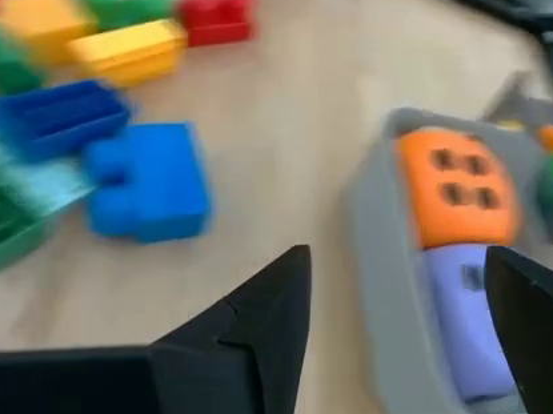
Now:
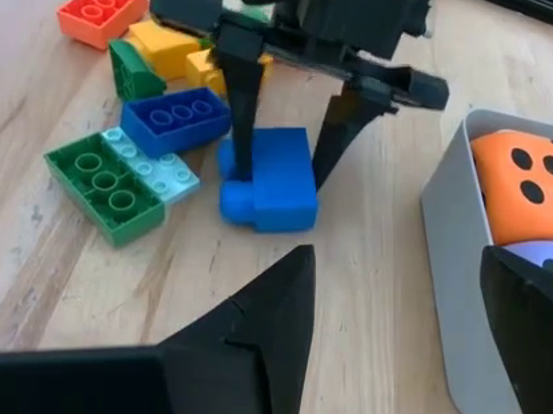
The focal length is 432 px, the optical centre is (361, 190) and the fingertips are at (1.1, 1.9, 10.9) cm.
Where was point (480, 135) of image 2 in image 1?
[402, 133]
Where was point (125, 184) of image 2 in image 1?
out of view
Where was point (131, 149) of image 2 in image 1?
[4, 155]
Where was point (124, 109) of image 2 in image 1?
out of view
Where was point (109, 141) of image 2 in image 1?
out of view
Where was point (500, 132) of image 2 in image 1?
[423, 130]
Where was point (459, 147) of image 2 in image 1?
[380, 147]
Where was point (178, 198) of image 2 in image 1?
[65, 210]
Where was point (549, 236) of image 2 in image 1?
[471, 238]
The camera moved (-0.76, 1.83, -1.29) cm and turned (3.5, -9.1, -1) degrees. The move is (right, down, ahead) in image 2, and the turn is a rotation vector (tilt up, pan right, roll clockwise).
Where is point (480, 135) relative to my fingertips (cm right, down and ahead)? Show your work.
In image 1: (402, 133)
Lens distortion: small
Corrected for the turn = (402, 133) rotated by (-3.5, 9.1, 1) degrees = (473, 160)
Shift in y = 160 - 135 = 25 px
Pixels from centre = 160 - 190 = -30 px
Depth = (focal length * move down - pixels from centre * move ahead) / shift = (432 * 1.83 - (-30) * (-1.29)) / 25 = (790.56 - 38.7) / 25 = 751.86 / 25 = 30.1 cm
Right of the camera = (x - centre x) * depth / focal length = (480 - 361) * 30.1 / 432 = 8.3 cm
Down from the camera = (y - centre y) * depth / focal length = (135 - 190) * 30.1 / 432 = -3.8 cm
Offset = (right, down, depth) - fingertips = (8.3, -3.8, 30.1) - (1.1, 1.9, 10.9) = (7.2, -5.7, 19.2) cm
Between the fingers? no
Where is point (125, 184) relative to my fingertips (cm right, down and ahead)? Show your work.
In image 1: out of view, so can't triangulate
Depth ~ 25.3 cm
Right of the camera = (x - centre x) * depth / focal length = (125 - 361) * 25.3 / 432 = -13.8 cm
Down from the camera = (y - centre y) * depth / focal length = (184 - 190) * 25.3 / 432 = -0.4 cm
Offset = (right, down, depth) - fingertips = (-13.8, -0.4, 25.3) - (1.1, 1.9, 10.9) = (-14.9, -2.3, 14.4) cm
Between the fingers? no
